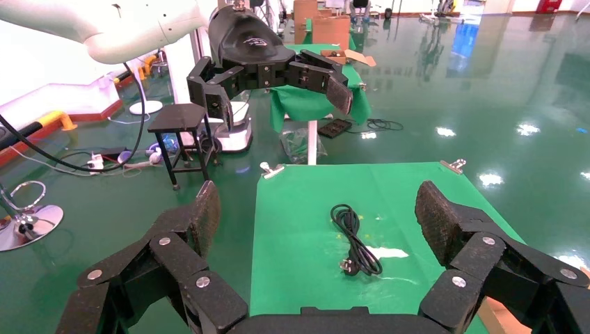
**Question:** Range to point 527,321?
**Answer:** approximately 3.7 inches

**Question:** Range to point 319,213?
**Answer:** approximately 29.6 inches

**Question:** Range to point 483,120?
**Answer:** approximately 110.4 inches

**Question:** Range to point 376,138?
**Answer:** approximately 104.1 inches

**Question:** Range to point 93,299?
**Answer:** approximately 3.0 inches

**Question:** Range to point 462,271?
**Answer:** approximately 3.3 inches

